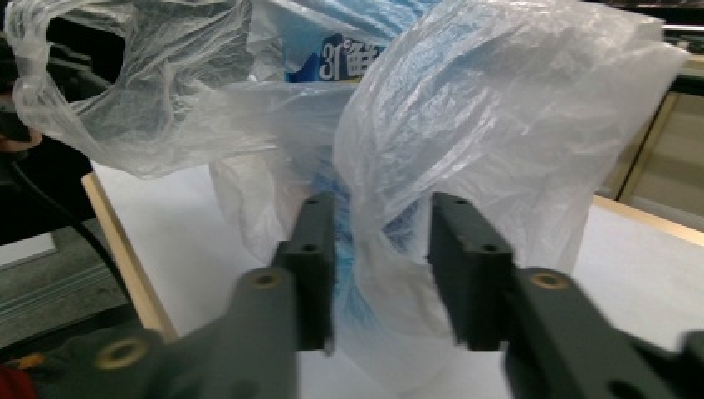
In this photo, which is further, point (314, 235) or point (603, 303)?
point (603, 303)

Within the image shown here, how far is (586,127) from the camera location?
158 millimetres

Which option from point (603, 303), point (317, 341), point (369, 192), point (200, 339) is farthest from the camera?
point (603, 303)

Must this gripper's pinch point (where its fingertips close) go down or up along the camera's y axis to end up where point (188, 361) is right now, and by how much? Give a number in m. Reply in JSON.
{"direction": "down", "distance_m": 0.019}

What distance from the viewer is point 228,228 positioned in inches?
16.53

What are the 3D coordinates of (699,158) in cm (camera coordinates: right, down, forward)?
(118.8, -13.7, 122.4)

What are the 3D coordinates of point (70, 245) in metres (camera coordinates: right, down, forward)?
(-1.152, 0.190, 1.468)

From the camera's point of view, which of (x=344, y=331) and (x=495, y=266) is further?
(x=344, y=331)

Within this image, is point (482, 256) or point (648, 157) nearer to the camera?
point (482, 256)

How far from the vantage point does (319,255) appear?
0.077 metres

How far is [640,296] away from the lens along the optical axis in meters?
0.339

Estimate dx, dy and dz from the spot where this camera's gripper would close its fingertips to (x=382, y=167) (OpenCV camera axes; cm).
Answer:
(0.3, -1.9, 2.8)

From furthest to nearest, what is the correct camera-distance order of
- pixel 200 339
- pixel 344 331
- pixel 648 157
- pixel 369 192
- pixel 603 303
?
pixel 648 157, pixel 603 303, pixel 344 331, pixel 369 192, pixel 200 339

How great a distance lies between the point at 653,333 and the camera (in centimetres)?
30.3

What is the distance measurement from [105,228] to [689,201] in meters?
1.735

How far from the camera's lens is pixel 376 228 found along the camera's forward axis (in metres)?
0.140

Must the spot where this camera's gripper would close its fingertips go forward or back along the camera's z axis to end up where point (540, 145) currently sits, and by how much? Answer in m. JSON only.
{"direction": "forward", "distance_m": 0.047}

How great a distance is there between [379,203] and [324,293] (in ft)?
0.213

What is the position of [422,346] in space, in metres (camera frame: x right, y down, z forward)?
(0.055, 0.114, 0.277)

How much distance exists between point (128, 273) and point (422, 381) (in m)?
0.316

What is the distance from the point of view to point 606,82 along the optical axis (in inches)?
5.92

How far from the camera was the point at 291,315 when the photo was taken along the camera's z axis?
0.061 m

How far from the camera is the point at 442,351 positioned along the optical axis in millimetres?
277

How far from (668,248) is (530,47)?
1.302ft

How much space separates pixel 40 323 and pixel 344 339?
135.1 cm

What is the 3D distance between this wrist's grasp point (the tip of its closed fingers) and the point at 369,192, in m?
0.029

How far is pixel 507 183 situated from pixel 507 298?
0.332 ft
